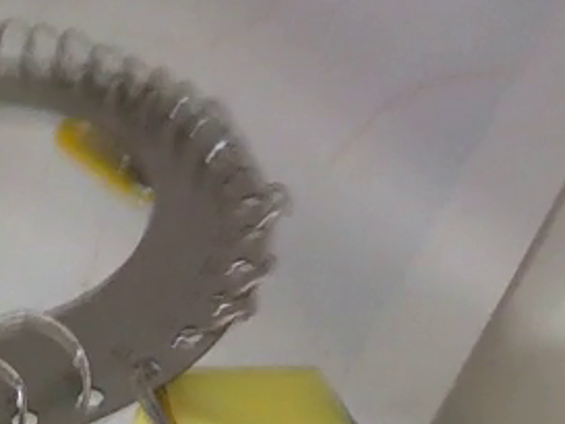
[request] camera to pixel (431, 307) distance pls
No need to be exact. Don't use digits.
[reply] fifty-nine centimetres
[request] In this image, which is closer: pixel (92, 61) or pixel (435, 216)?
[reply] pixel (92, 61)
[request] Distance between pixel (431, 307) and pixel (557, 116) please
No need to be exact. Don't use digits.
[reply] seventeen centimetres
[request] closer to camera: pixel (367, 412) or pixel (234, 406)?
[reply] pixel (234, 406)
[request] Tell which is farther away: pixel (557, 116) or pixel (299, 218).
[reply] pixel (557, 116)
